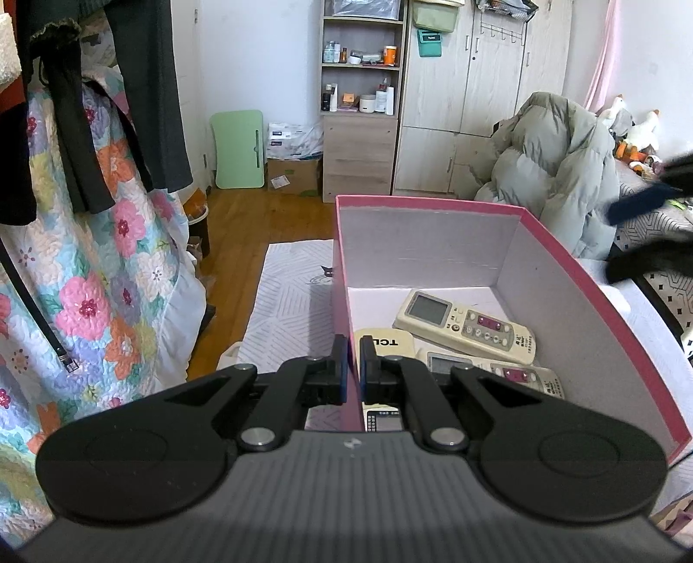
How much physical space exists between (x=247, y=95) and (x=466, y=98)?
4.703 ft

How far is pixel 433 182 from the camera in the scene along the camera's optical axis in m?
2.023

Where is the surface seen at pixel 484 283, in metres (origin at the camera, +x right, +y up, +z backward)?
(0.159, -0.017, -0.360)

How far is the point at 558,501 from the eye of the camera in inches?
1.39

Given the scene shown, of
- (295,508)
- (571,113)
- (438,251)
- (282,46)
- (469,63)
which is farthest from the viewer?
(282,46)

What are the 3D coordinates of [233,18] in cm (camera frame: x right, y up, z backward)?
(-76.0, 163.7, -154.2)

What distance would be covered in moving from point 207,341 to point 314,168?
1340mm

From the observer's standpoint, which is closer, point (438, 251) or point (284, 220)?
point (438, 251)

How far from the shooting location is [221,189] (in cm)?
226.0

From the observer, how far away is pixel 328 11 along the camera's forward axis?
141.1 centimetres

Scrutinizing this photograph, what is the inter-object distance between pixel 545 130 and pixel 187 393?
112.5 cm

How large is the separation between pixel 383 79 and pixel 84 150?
1.752 m

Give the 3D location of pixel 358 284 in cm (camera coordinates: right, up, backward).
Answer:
(0.9, -1.7, -34.4)

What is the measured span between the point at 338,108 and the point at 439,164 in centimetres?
72.8

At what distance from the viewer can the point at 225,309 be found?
1.283 m

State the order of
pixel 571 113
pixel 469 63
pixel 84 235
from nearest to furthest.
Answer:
pixel 84 235, pixel 571 113, pixel 469 63

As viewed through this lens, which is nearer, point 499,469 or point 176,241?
point 499,469

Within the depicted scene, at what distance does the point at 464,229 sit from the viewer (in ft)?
1.021

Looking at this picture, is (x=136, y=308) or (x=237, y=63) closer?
(x=136, y=308)

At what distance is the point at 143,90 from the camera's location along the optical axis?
1.840 ft

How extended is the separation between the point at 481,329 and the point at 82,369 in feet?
2.554

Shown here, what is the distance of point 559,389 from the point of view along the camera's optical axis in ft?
0.755

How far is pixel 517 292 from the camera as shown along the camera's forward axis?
32.0 centimetres
